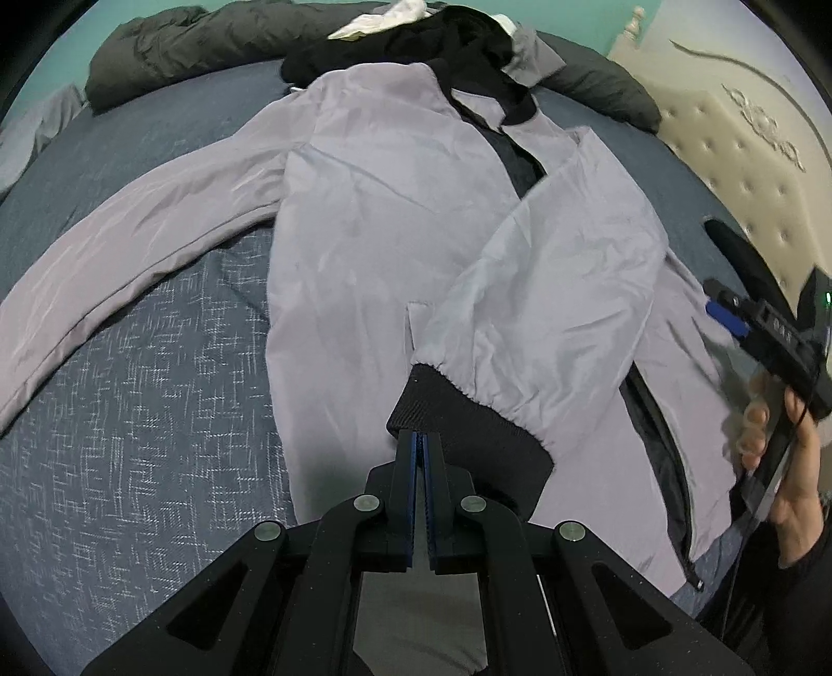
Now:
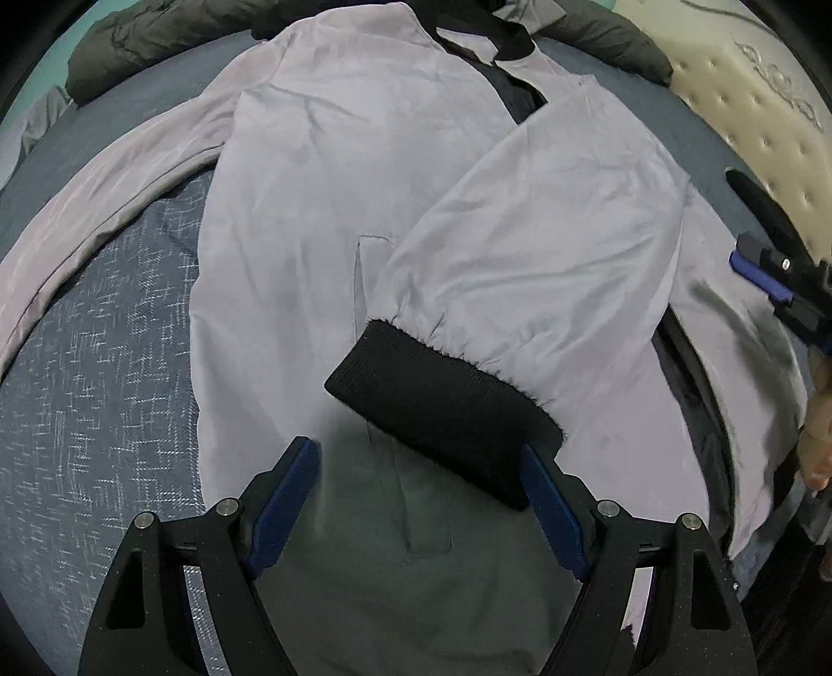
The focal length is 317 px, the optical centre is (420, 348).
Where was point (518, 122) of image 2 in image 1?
[521, 197]
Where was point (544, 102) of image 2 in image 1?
[543, 173]
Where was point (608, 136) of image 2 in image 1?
[597, 207]
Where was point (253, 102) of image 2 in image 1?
[302, 165]
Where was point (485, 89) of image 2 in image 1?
[495, 165]
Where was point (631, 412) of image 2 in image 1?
[604, 449]
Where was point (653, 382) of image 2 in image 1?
[622, 426]
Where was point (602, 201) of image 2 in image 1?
[589, 276]
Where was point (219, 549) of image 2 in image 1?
on the gripper
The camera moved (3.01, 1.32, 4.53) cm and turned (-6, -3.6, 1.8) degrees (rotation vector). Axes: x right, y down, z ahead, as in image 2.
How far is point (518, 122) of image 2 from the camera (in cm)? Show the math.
Match in image 1: (521, 197)
Lens distortion: too large to triangulate
Estimated depth ≈ 21.5 cm
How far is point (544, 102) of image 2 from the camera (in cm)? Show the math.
Match in image 1: (543, 173)
Lens distortion: too large to triangulate
Estimated depth ≈ 23.4 cm
